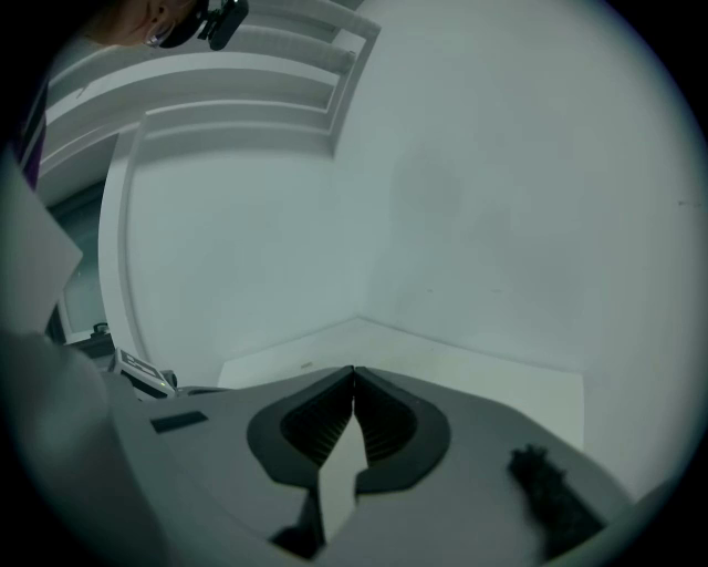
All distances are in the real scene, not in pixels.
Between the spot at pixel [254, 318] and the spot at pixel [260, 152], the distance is 69.2 centimeters.
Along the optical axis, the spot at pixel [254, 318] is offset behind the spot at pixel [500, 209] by 30.9 centimeters.
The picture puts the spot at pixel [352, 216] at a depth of 69.1 centimeters.
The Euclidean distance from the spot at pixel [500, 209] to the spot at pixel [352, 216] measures 54.6 centimeters.
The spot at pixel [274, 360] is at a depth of 49.2 centimeters.
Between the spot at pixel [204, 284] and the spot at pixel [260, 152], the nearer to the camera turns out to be the spot at pixel [204, 284].
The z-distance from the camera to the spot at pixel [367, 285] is 69.6 centimeters.
